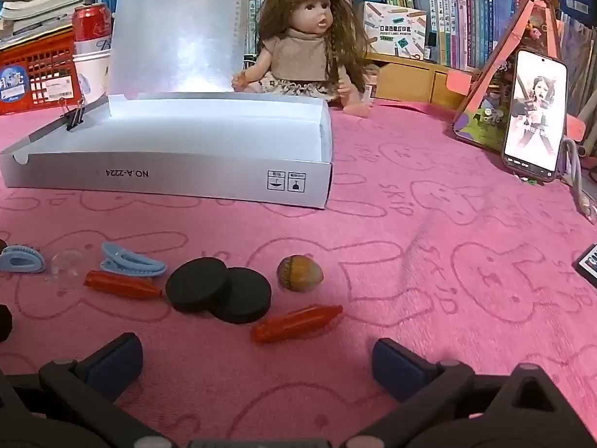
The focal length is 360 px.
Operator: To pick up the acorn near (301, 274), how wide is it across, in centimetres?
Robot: Roughly 2.4 cm.
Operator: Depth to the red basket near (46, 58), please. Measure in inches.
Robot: Depth: 20.6 in.
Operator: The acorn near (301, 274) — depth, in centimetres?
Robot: That's 18.4 cm.
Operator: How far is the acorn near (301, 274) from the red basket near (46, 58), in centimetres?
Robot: That's roughly 66.0 cm.
